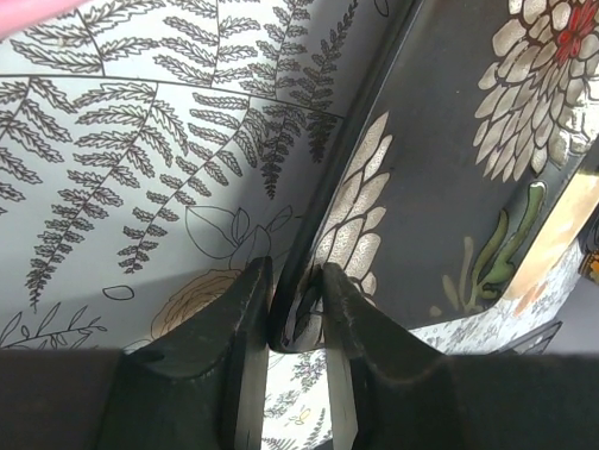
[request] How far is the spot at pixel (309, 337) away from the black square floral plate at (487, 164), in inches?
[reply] About 4.6 inches apart.
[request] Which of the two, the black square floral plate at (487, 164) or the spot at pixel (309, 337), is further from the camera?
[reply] The black square floral plate at (487, 164), I'd say.
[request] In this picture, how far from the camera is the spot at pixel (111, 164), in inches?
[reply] The spot at pixel (111, 164) sits about 3.9 inches away.
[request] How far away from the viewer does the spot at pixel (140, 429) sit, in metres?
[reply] Estimated at 0.034 metres.
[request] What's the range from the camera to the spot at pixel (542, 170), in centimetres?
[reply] 24.0 centimetres from the camera.
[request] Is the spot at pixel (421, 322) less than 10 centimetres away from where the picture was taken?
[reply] Nope.
